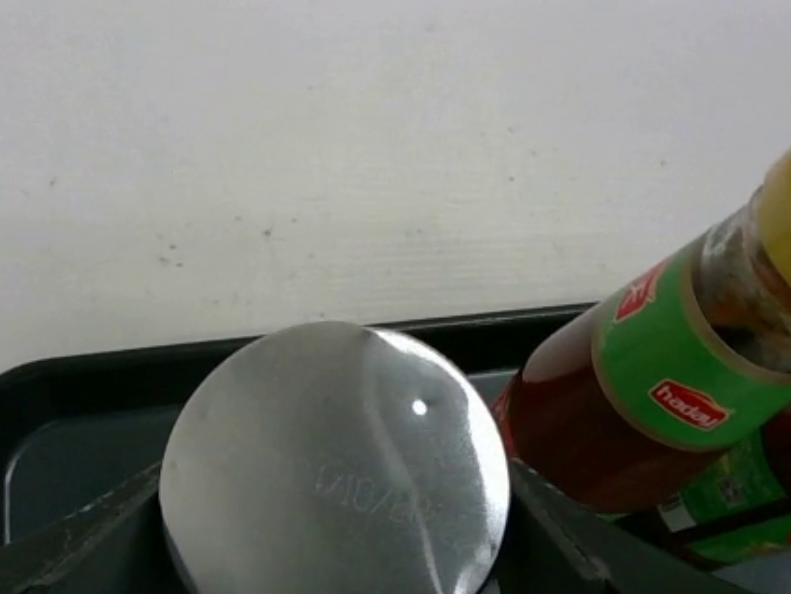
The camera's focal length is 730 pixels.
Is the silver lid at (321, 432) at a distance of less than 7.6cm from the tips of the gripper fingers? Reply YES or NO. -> YES
